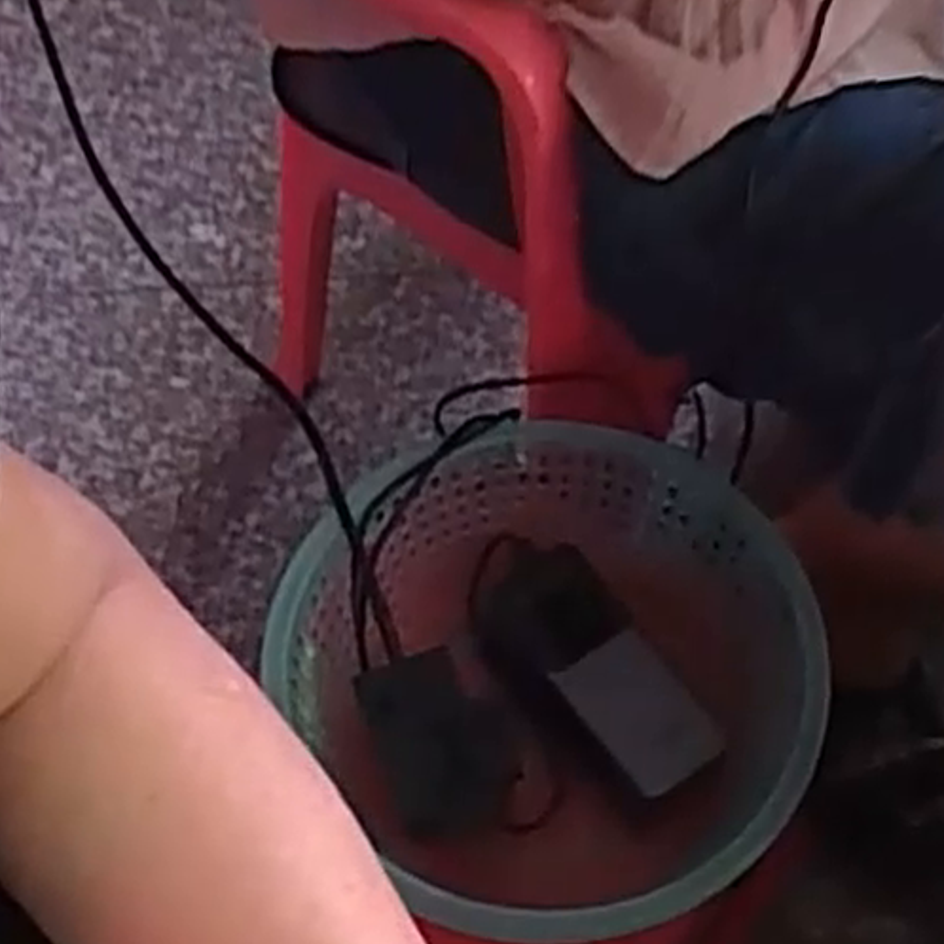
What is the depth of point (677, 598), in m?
0.614
